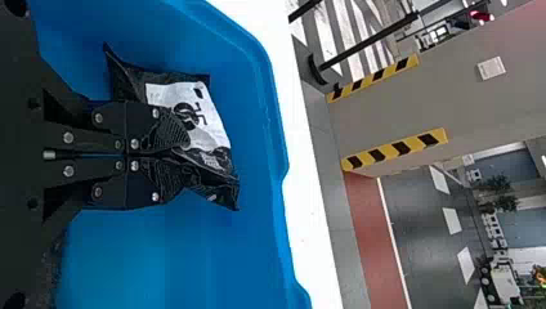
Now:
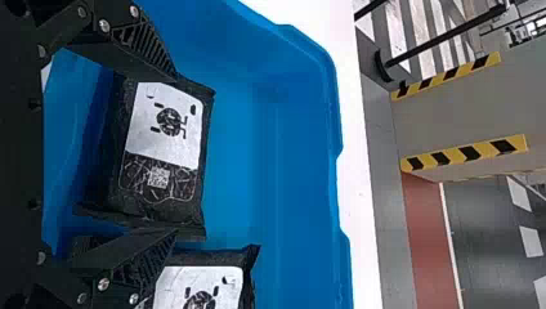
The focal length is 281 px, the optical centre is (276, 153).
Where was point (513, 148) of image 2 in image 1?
[436, 141]
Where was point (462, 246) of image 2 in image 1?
[401, 234]
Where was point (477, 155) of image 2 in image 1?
[407, 149]
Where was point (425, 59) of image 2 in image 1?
[354, 63]
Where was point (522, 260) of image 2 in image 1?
[447, 238]
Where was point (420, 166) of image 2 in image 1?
[359, 164]
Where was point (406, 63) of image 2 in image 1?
[337, 67]
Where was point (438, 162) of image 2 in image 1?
[375, 159]
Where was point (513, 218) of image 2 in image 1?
[437, 202]
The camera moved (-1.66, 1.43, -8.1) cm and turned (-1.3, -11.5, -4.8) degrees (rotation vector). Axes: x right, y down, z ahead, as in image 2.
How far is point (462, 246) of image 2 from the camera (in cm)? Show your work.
In image 1: (401, 234)
Lens distortion: small
Corrected for the turn = (401, 234) rotated by (1.3, 11.5, 4.8) degrees = (467, 250)
Disparity in x = 467 − 462 = 5 px, too small to triangulate
Estimated depth ≈ 295.3 cm
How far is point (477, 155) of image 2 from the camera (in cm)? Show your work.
In image 1: (407, 149)
Lens distortion: small
Corrected for the turn = (407, 149) rotated by (1.3, 11.5, 4.8) degrees = (484, 157)
Disparity in x = 484 − 477 = 7 px, too small to triangulate
Estimated depth ≈ 191.9 cm
